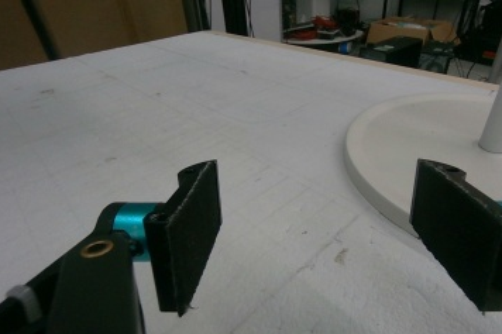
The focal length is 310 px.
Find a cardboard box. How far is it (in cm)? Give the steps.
Pixel: (391, 27)
Edge pixels: (370, 30), (453, 30)
Size in pixels = 453 − 370 = 83 px
True size ≈ 62.9 cm
Distance = focal length × true size ÷ size in pixels = 310 × 62.9 ÷ 83 = 234.9 cm
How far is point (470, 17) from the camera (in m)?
2.444
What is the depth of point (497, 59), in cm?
165.1
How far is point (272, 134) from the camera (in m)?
0.269
